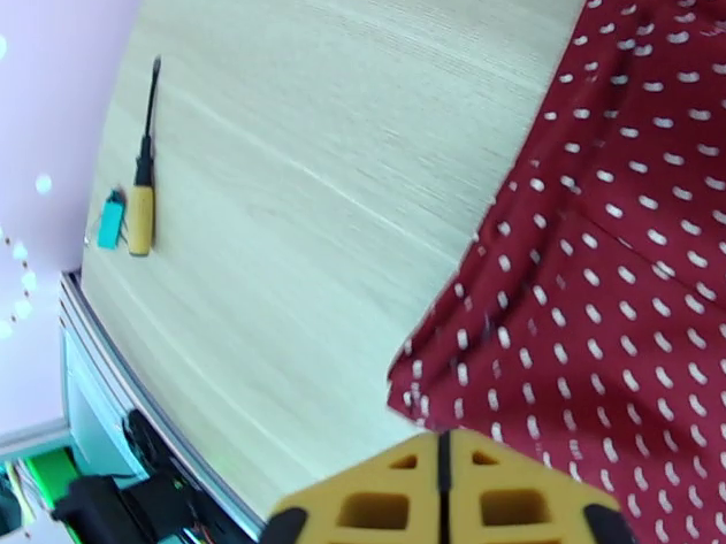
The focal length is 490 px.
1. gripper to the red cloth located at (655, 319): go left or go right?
right
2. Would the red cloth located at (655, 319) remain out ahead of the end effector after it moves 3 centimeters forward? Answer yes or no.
yes
